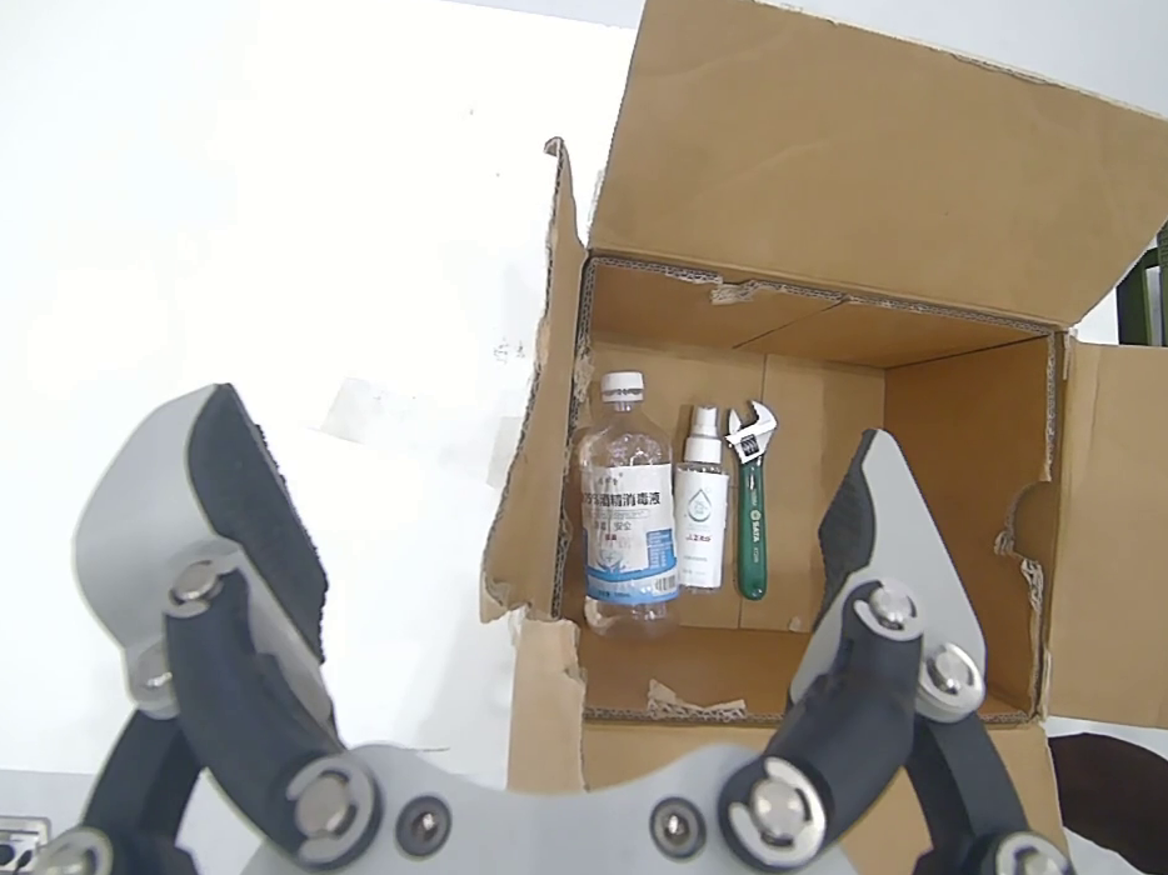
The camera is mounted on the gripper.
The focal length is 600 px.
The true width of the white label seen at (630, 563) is 6 centimeters.
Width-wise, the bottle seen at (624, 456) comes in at 6 centimeters.
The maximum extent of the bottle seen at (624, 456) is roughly 17 centimeters.
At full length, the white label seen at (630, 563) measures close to 9 centimeters.
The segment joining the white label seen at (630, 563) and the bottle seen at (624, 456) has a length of 7 centimeters.
